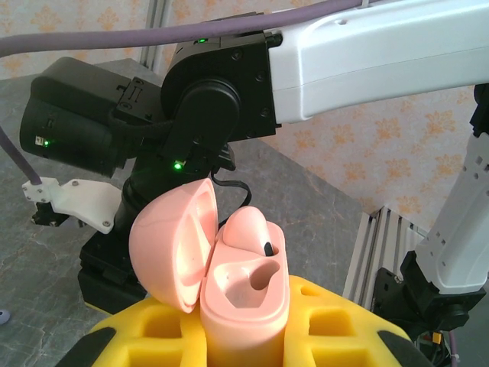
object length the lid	3.1 cm.
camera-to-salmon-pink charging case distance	7.0 cm.
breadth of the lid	2.1 cm.
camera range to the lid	6.8 cm.
